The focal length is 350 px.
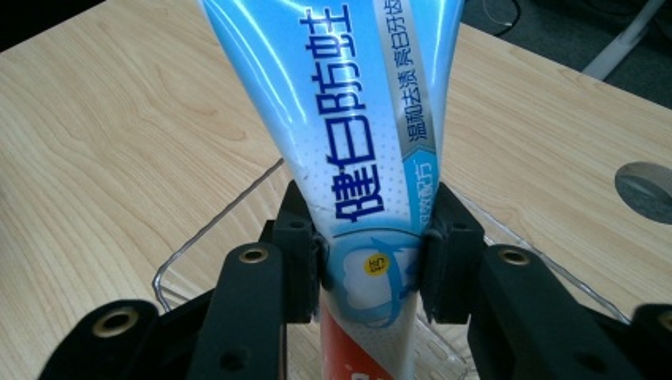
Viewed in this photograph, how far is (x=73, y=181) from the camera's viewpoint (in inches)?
10.51

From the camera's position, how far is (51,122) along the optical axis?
30.2cm

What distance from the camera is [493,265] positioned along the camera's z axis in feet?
0.229

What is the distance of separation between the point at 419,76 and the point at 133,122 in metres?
0.292

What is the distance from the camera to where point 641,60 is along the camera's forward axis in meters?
1.203

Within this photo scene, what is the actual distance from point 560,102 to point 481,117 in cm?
6.8

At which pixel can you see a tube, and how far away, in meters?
(349, 135), 0.078 meters

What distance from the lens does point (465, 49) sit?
318 millimetres

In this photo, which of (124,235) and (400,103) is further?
(124,235)

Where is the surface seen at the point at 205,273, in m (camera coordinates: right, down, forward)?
(-0.084, 0.054, 0.221)

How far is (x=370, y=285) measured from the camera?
0.083 metres

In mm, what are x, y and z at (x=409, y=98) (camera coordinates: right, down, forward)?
(17, -21, 79)

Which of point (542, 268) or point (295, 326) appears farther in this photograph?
point (295, 326)

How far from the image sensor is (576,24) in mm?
1325

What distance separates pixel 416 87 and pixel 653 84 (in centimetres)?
152.6

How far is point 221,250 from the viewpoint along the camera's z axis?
0.229m

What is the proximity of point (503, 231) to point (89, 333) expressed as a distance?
22.4 cm

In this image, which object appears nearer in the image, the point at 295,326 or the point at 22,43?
the point at 295,326
